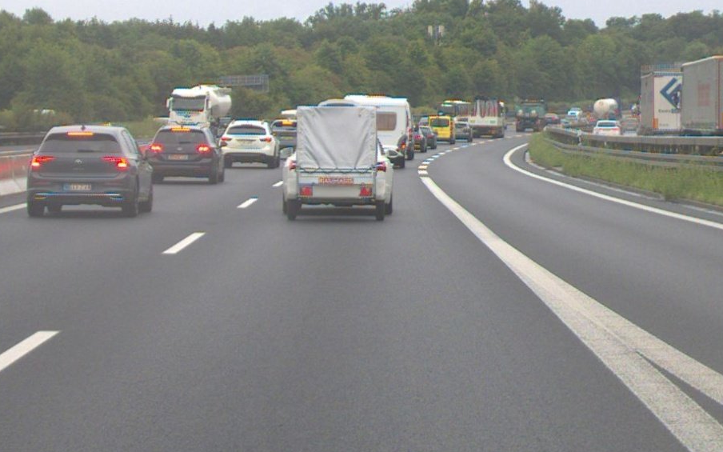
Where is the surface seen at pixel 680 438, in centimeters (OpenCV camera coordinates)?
(154, 102, 1325)

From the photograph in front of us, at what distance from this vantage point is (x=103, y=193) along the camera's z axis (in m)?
42.6

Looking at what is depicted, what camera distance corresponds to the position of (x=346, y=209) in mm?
42163

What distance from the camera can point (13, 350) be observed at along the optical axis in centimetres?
1805

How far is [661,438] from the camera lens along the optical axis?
1325 centimetres

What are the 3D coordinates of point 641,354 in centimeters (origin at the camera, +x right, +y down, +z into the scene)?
(185, 85, 1810)

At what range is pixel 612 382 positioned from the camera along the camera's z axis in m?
16.2

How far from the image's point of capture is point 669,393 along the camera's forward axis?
1564cm

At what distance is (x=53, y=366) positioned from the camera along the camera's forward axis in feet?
55.7

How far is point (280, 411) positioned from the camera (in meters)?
14.4

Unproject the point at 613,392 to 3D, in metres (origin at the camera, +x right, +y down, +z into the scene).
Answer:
(1.45, 0.95, 15.76)

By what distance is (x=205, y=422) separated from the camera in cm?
1376
